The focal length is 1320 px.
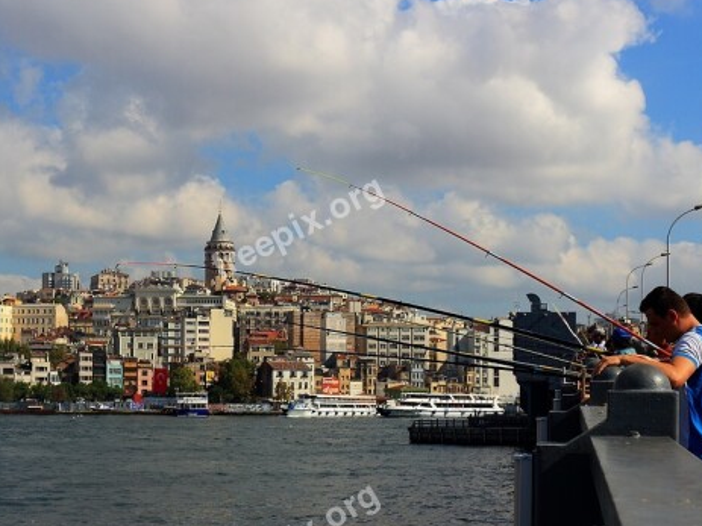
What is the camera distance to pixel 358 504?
32.6 meters

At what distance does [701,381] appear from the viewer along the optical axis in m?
4.70

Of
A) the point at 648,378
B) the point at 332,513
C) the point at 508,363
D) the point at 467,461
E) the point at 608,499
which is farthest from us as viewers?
the point at 467,461

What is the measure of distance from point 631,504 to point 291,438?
70878mm

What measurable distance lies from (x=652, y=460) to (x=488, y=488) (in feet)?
110

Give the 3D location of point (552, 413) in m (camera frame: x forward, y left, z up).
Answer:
(9.82, -1.50, -1.11)

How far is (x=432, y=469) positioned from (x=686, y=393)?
40641 mm

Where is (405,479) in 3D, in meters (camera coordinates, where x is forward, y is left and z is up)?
(39.82, -1.64, -6.53)

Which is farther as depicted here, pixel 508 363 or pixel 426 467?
pixel 426 467

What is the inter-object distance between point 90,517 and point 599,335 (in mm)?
17946

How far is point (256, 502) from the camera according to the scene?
33308 millimetres

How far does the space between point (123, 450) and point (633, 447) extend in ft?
184

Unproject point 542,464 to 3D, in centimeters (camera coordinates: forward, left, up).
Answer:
(438, -63, -67)

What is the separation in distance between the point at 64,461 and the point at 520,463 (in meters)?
47.7

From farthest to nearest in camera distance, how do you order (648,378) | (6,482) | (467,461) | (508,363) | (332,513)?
1. (467,461)
2. (6,482)
3. (332,513)
4. (508,363)
5. (648,378)

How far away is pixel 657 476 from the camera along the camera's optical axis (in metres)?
3.03

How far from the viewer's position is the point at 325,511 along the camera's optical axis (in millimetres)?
30831

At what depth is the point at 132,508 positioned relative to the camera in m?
32.0

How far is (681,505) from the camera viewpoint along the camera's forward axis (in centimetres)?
258

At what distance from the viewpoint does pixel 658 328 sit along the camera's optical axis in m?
5.04

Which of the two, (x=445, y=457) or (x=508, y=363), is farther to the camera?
(x=445, y=457)

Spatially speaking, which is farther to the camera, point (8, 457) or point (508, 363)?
point (8, 457)

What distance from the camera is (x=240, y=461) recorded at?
1976 inches
